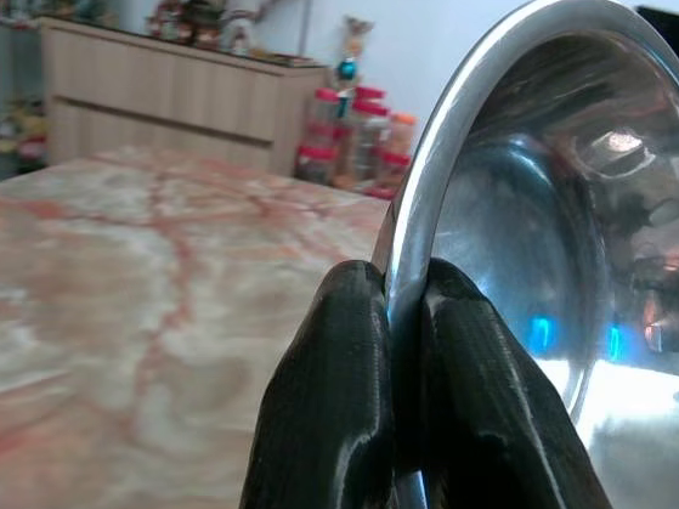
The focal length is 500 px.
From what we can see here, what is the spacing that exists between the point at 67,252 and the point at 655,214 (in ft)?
1.622

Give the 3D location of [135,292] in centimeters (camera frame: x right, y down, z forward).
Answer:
(-18.2, 3.4, 44.9)

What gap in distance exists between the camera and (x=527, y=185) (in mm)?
158

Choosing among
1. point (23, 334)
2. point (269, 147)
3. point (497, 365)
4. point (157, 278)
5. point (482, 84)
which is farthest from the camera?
point (269, 147)

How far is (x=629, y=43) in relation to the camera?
0.123 meters

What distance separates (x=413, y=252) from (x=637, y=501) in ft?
0.482

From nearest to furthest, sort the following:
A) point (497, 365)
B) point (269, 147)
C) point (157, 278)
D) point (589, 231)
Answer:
point (497, 365)
point (589, 231)
point (157, 278)
point (269, 147)

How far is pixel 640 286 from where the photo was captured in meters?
0.179

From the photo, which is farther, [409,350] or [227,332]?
[227,332]

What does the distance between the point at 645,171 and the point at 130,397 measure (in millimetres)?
317

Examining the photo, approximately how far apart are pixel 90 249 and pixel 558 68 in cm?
48.9

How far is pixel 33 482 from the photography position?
10.39 inches

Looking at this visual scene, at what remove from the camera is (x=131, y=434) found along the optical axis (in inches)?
11.93

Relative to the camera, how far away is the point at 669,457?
0.170 metres

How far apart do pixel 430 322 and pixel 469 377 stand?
0.012 metres

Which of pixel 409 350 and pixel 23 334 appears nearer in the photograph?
pixel 409 350

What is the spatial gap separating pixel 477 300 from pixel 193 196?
70.0 cm

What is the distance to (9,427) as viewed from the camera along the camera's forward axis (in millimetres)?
292

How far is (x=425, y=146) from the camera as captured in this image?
0.083 meters

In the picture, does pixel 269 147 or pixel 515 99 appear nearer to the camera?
pixel 515 99

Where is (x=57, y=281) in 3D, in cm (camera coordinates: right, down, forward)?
(-24.7, 2.3, 44.1)

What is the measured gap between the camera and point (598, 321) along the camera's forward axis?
0.182 m

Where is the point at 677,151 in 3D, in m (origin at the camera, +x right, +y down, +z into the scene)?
(0.111, -0.034, 0.156)
